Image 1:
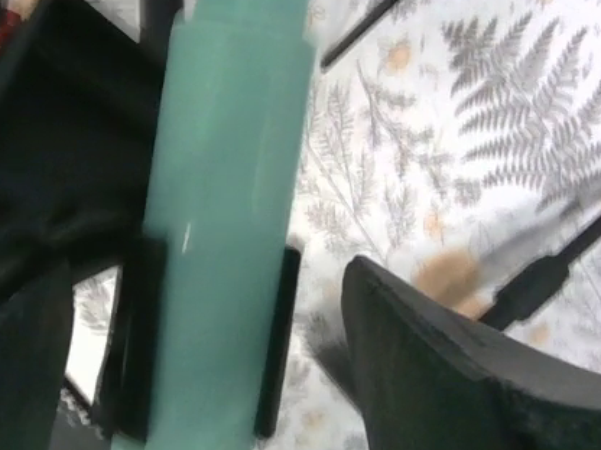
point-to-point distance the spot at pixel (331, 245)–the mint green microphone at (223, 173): 27.1 cm.
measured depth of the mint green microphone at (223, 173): 12.6 cm.
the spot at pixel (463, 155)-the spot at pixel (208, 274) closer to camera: The spot at pixel (208, 274).
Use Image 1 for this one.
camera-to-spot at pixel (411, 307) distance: 11.0 cm.
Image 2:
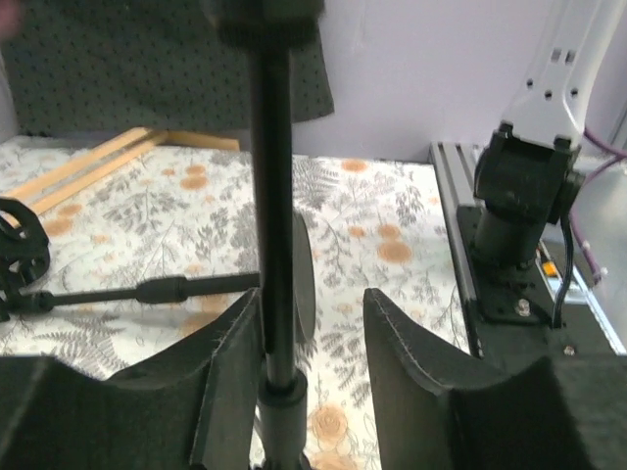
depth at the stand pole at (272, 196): 10.4 cm.
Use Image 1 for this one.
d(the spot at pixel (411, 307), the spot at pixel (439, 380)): 2.1 cm.
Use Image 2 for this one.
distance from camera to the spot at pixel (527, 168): 36.0 cm.
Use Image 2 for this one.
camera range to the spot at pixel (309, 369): 34.8 cm.
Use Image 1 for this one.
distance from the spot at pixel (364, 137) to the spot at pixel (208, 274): 25.8 cm.
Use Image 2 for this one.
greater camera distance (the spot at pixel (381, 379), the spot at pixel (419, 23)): The spot at pixel (419, 23).
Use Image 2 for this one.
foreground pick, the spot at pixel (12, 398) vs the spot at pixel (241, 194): The spot at pixel (12, 398).
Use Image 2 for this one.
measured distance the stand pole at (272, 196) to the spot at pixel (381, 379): 5.2 cm.
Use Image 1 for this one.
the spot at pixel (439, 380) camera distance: 9.1 cm.
